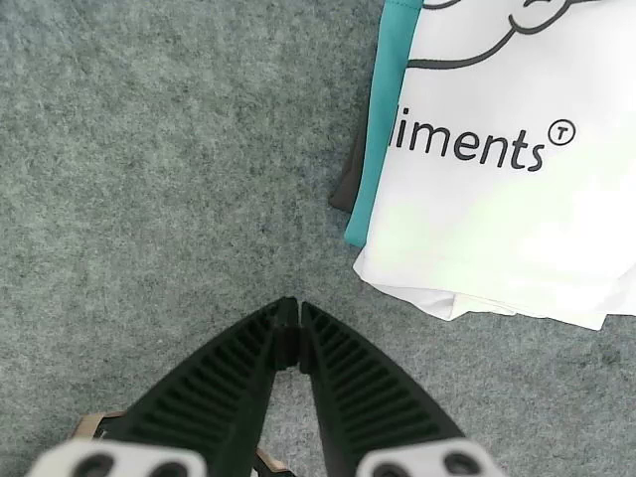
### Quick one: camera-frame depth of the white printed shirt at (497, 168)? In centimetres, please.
21.0 centimetres

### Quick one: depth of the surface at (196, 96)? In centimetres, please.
23.0 centimetres

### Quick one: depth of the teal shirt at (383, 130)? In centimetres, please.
22.1 centimetres

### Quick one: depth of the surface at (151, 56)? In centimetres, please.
22.4 centimetres

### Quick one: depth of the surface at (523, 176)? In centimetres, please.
21.1 centimetres

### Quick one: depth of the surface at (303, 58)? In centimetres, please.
23.1 centimetres

